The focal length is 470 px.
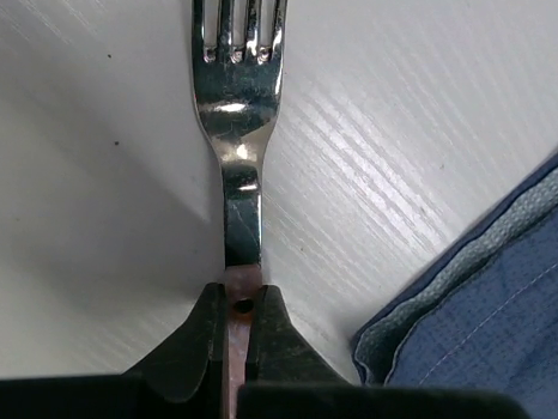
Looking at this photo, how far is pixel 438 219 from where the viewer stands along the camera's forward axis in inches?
6.19

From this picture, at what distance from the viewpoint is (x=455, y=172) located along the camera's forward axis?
0.153m

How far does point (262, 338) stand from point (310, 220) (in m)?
0.057

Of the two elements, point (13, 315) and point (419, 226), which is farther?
point (419, 226)

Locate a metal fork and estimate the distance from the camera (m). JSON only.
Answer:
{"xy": [237, 103], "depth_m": 0.122}

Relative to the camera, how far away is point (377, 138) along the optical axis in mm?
143

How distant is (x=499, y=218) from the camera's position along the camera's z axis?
16.0 centimetres

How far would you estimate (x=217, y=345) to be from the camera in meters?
0.094

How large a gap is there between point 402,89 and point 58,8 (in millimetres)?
94

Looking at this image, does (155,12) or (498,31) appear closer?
(155,12)

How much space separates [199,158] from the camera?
0.132m

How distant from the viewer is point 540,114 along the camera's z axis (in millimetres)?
152

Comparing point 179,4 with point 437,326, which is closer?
point 179,4

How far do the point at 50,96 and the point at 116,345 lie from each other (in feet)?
0.256

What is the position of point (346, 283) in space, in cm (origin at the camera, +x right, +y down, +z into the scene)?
(2.3, 2.5, 15.8)

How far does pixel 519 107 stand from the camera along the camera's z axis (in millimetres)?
150

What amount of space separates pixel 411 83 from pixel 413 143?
0.018 m

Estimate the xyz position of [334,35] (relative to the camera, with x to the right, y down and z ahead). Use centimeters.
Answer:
(1.5, -4.7, 13.0)
